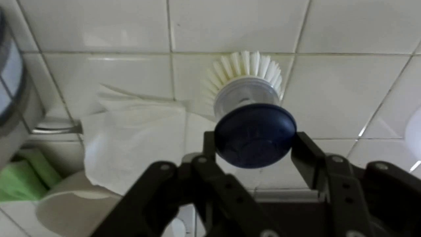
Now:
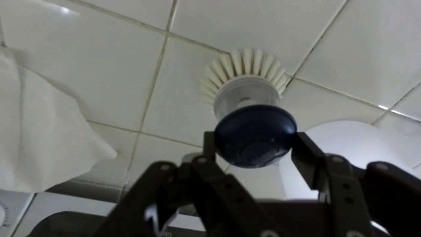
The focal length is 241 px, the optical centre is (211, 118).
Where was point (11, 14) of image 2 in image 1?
[183, 78]
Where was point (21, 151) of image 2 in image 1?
hidden
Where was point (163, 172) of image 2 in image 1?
on the gripper
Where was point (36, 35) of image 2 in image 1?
[199, 87]
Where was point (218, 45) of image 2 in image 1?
[340, 51]
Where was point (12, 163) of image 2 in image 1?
hidden
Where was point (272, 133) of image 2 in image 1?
moved
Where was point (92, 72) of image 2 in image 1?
hidden
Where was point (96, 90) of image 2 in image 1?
hidden
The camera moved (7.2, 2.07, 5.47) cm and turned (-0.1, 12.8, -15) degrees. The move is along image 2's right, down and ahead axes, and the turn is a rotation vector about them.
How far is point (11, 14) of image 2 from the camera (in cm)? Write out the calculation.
Same point in image 1: (183, 78)
Lens distortion: small
Without the rotation = (183, 78) rotated by (0.1, -12.8, 15) degrees = (139, 62)
Disparity in x = 139 - 11 = 128 px
Pixels from centre = 139 - 211 = -72 px
Depth = (focal length · move right - pixels from centre · move ahead) / disparity = (241 · 7.2 - (-72) · 5.47) / 128 = (1735.2 - (-393.84)) / 128 = 2129.04 / 128 = 16.6 cm
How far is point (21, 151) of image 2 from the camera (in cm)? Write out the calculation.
Same point in image 1: hidden, so can't triangulate
Estimated depth ≈ 23.2 cm
